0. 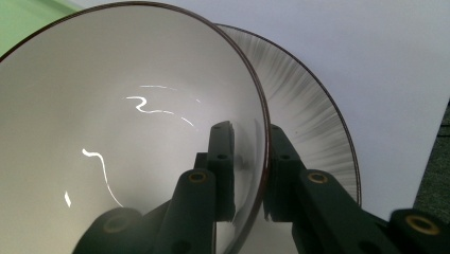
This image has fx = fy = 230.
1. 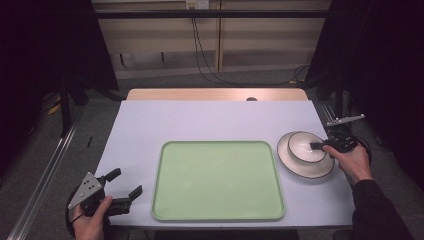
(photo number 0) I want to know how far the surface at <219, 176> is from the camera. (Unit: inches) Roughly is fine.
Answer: 3
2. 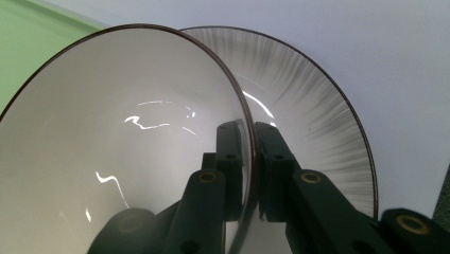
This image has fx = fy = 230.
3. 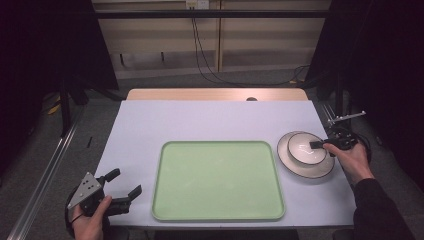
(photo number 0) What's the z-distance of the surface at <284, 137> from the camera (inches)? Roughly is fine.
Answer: 3
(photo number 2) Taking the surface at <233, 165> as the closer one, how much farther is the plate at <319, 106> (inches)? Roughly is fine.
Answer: 2
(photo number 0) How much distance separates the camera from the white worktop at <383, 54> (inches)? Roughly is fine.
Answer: 6
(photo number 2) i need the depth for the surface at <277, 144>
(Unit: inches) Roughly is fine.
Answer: 3
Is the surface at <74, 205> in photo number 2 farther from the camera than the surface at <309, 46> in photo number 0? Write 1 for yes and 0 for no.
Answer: 0
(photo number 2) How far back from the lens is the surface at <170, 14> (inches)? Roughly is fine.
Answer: 8
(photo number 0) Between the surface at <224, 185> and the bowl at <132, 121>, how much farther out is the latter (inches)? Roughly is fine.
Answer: 2
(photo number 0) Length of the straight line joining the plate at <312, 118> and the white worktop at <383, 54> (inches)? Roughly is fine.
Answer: 3
